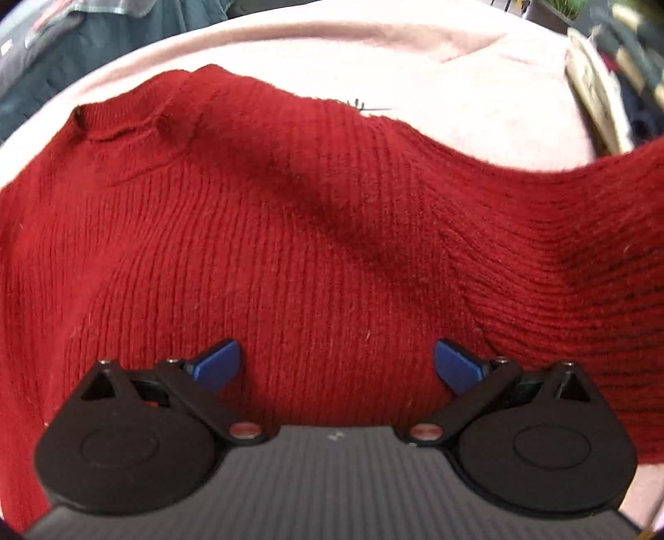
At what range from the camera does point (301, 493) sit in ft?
0.152

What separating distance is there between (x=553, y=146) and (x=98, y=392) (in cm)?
28.8

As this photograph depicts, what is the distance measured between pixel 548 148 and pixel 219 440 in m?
0.251

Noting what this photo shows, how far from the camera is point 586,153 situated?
0.515 ft

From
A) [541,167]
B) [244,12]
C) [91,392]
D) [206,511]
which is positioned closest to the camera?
[206,511]

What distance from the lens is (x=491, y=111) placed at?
0.623 ft

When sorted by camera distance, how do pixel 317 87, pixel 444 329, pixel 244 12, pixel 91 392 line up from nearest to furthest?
pixel 91 392, pixel 444 329, pixel 317 87, pixel 244 12

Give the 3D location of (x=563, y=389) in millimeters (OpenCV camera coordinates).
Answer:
(79, 41, 77)

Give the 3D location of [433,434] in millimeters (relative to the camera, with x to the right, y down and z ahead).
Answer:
(24, 39, 63)

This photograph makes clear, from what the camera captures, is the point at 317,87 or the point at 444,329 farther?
the point at 317,87

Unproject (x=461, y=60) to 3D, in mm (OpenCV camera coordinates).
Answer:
(110, -177, 202)

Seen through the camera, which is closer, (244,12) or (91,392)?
(91,392)

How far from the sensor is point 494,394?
7.5cm

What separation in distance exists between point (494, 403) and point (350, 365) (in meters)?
0.059

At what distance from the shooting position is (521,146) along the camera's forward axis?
0.181m

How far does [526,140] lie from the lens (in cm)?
18.0

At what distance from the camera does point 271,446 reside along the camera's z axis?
60 mm

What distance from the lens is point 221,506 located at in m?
0.041

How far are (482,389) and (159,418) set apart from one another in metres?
0.088

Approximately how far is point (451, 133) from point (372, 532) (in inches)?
8.61

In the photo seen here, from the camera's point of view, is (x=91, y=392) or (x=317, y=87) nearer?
(x=91, y=392)

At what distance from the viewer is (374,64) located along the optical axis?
21.0 centimetres

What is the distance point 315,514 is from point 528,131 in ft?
0.822
